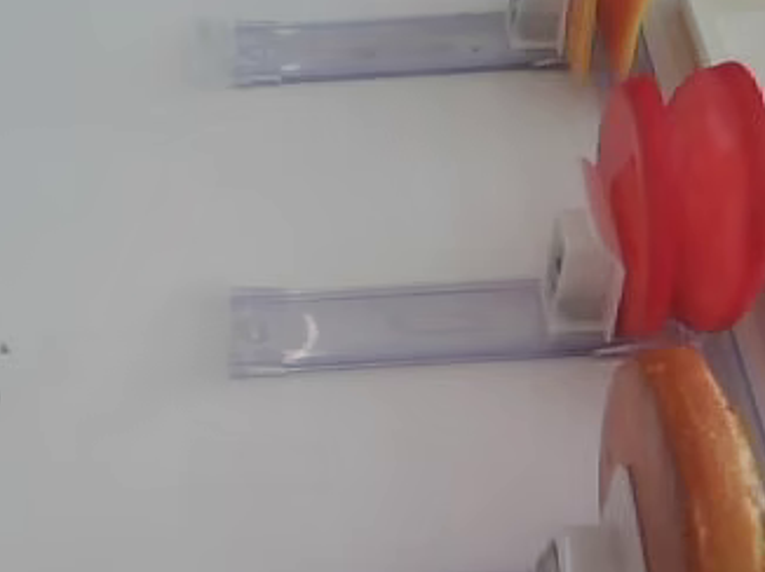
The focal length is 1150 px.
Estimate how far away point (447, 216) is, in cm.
42.8
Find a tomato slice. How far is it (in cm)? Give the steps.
Position in the image: (721, 153)
Edges: (718, 66), (726, 327)
Span in the image = √((726 − 718)² + (327 − 66)²) = 261 px
Physical span ≈ 7.8 cm
Distance from the camera = focal length × physical span ÷ span in the image = 1150 × 7.8 ÷ 261 = 34.4 cm
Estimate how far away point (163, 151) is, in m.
0.452
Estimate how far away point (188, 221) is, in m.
0.429
